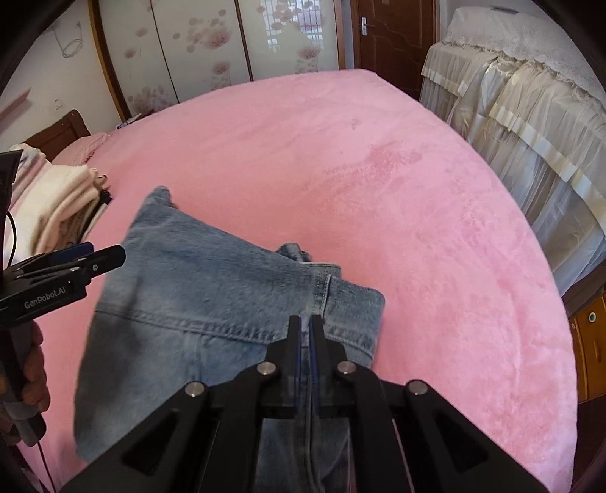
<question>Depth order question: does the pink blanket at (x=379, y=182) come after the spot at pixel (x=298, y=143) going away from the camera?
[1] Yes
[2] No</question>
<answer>2</answer>
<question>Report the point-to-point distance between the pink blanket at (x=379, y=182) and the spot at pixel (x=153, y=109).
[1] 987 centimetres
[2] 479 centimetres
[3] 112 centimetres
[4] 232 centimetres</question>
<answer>4</answer>
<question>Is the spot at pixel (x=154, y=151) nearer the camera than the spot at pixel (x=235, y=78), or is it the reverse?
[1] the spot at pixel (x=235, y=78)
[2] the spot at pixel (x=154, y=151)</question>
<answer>2</answer>
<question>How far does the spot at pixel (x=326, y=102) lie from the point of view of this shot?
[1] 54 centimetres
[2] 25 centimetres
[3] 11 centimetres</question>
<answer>1</answer>
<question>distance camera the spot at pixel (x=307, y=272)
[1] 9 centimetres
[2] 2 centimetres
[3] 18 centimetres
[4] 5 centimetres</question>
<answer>3</answer>
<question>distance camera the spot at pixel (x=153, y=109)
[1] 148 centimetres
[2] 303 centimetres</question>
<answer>1</answer>
